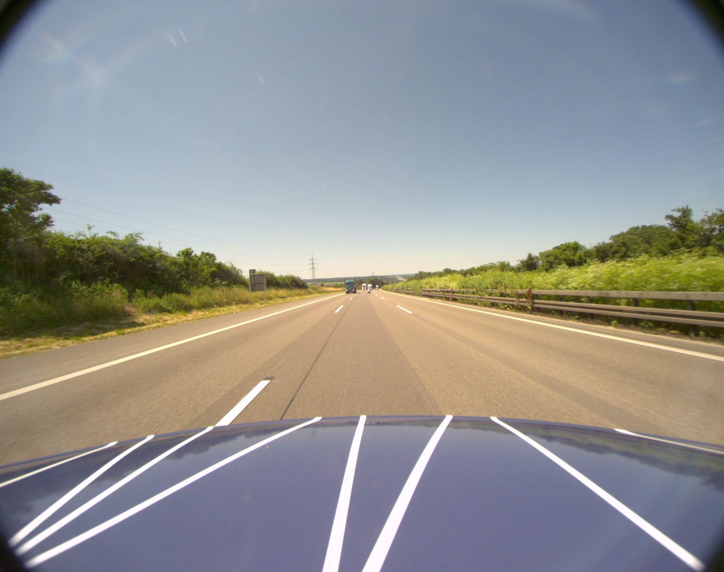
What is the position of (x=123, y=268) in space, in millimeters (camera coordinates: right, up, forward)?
(-15953, 1344, 16937)

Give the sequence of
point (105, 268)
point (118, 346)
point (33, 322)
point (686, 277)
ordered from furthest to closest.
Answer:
1. point (105, 268)
2. point (33, 322)
3. point (118, 346)
4. point (686, 277)

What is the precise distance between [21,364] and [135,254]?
14.0 meters

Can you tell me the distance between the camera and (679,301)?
615 cm

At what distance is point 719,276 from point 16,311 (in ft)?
70.2

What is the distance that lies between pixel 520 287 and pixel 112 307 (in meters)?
20.7

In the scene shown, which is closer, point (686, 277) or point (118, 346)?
point (686, 277)

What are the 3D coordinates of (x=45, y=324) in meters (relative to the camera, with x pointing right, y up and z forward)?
(-12.73, -1.45, 10.19)

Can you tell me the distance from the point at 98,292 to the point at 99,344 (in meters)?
7.96

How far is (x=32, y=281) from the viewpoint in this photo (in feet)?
40.7

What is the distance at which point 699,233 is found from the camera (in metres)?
25.7

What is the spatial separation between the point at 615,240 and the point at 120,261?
2028 inches

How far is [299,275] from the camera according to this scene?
5873 centimetres

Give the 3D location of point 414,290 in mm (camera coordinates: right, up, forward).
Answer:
(7431, -284, 37010)

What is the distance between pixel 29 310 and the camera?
32.9 ft

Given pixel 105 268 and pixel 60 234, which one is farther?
pixel 105 268

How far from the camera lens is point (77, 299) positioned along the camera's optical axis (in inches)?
498

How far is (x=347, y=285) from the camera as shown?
68.2m

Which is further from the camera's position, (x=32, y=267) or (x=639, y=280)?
(x=32, y=267)

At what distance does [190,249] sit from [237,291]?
585 centimetres

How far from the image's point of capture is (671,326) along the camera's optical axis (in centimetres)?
617

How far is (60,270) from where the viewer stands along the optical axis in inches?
539

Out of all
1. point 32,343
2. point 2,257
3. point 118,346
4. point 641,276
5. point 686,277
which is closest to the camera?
point 686,277
